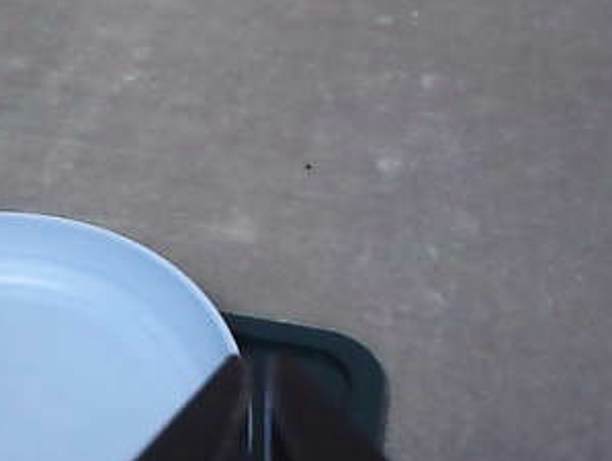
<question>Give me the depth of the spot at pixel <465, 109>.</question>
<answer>Approximately 501 millimeters.</answer>
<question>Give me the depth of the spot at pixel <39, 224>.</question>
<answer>Approximately 363 millimeters.</answer>
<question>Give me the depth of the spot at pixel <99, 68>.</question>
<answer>Approximately 510 millimeters.</answer>
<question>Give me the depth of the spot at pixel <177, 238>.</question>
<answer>Approximately 408 millimeters.</answer>
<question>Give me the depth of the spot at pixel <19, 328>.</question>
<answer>Approximately 349 millimeters.</answer>
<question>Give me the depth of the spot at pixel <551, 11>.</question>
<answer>Approximately 593 millimeters.</answer>
